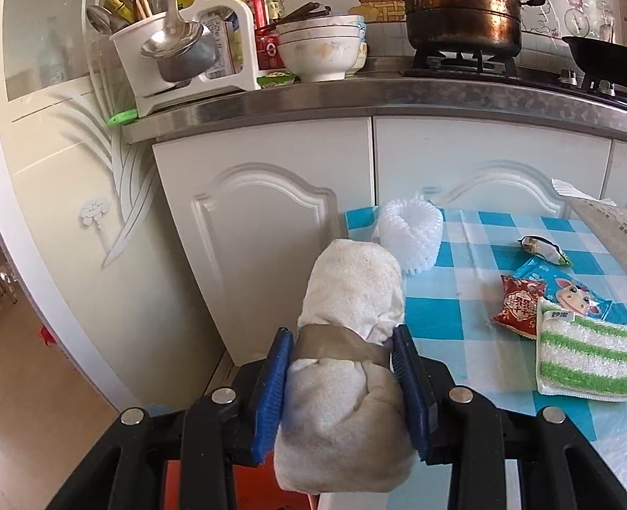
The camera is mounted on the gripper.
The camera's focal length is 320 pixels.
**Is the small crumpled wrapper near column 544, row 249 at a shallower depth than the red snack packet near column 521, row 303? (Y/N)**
N

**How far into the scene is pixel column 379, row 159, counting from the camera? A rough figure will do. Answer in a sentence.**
Pixel column 379, row 159 has a depth from the camera of 0.45 m.

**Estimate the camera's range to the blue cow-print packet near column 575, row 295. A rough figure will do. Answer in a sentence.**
In this image, the depth of the blue cow-print packet near column 575, row 295 is roughly 0.25 m.

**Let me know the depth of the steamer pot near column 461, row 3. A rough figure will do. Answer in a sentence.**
The distance between the lens and the steamer pot near column 461, row 3 is 0.39 m.

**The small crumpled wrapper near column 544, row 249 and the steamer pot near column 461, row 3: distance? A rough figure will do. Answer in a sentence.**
A straight line from the small crumpled wrapper near column 544, row 249 to the steamer pot near column 461, row 3 would be 0.46 m long.

